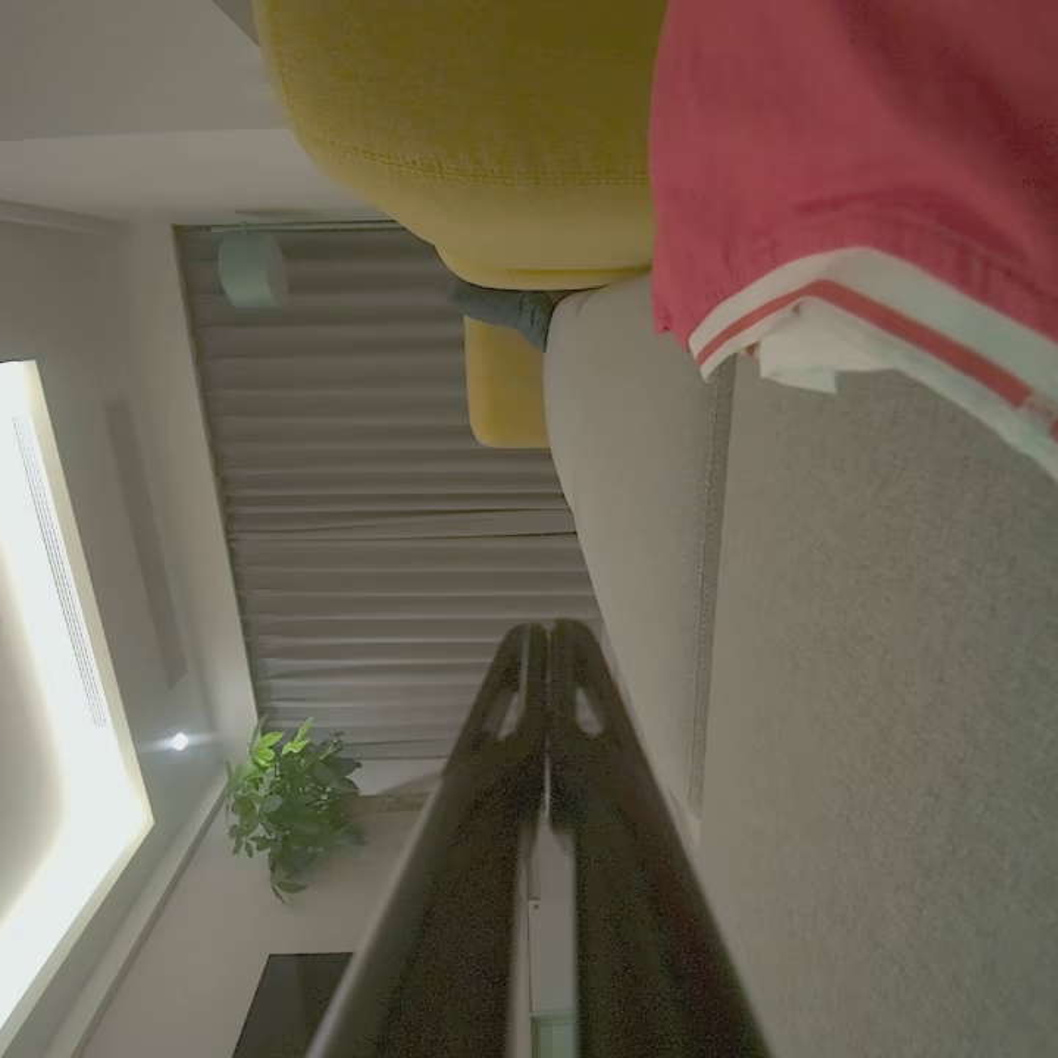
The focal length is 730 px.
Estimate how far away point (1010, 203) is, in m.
0.10
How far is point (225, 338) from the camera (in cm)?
352.3
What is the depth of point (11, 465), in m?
2.76
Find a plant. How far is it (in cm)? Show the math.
Location: (288, 788)
Edge pixels: (231, 815), (351, 807)
Apparent size = sqrt((351 - 231)^2 + (815 - 807)^2) = 120 px
True size ≈ 57.0 cm
Distance = focal length * true size / apparent size = 730 * 57.0 / 120 = 346.8 cm
